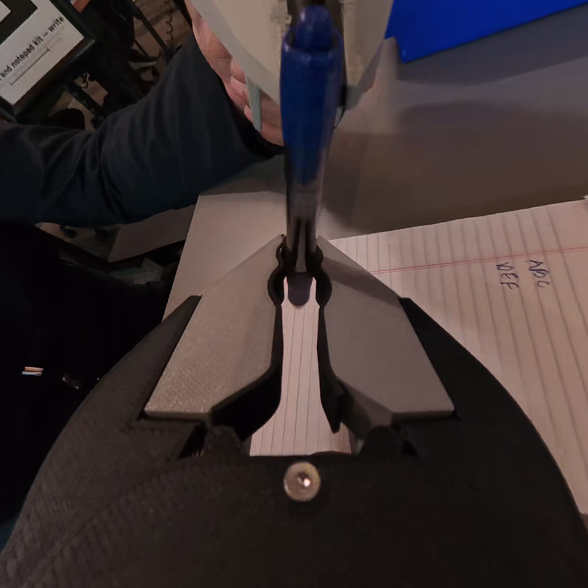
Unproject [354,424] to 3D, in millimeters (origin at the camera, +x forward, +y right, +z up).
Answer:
(74, 14, -29)

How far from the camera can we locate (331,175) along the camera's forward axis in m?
0.226

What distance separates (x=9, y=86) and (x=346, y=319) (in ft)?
2.767

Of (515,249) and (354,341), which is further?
(515,249)

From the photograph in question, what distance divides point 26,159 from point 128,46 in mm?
1967

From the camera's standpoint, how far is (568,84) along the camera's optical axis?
0.169 meters

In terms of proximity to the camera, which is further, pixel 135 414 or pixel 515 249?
pixel 515 249

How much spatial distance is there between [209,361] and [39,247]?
1.346ft

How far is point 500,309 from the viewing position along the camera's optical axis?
0.475 ft

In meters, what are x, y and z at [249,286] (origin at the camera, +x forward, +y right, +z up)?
(0.100, -0.014, 0.003)

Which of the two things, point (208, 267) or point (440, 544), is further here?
point (208, 267)

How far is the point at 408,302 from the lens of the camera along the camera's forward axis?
9.3 cm

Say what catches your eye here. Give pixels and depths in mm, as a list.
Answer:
- white lined notepad [492, 338]: 142 mm
- blue click pen [309, 89]: 47 mm

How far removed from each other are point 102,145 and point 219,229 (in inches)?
6.31

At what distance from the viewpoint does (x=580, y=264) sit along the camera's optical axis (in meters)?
0.136

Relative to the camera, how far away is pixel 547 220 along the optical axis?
14.9 cm

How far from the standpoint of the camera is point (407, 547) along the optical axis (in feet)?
0.150

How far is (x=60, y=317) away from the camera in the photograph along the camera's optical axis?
0.360 meters
